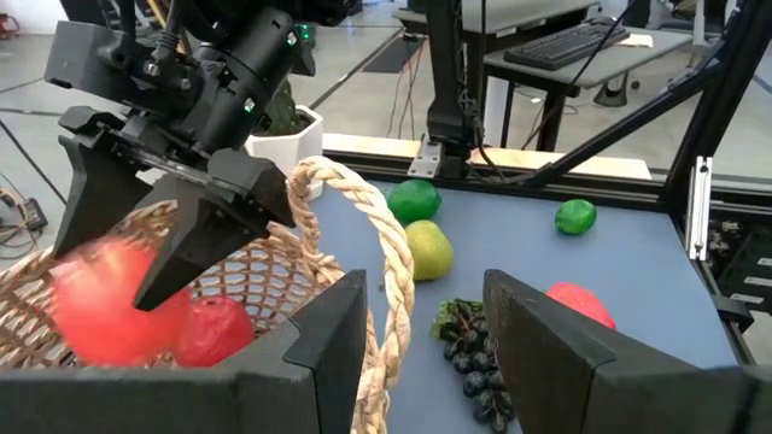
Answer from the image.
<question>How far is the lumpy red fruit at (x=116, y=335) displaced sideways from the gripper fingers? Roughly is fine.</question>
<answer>17 centimeters left</answer>
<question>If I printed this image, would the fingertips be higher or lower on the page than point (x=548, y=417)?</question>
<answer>higher</answer>
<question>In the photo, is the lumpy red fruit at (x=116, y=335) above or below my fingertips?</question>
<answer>below</answer>
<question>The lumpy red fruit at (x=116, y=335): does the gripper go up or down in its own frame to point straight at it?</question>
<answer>down</answer>
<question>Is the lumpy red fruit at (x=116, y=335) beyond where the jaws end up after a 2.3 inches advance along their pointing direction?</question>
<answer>yes</answer>
